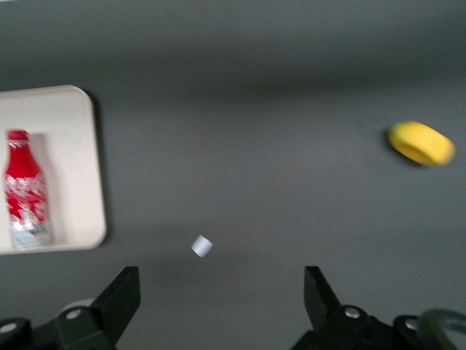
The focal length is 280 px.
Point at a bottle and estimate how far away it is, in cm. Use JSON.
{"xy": [23, 179], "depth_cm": 44.6}
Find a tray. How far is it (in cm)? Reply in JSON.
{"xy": [57, 114], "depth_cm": 47.2}
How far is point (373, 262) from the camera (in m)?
0.456
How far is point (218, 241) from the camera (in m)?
0.465
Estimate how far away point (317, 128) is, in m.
0.453
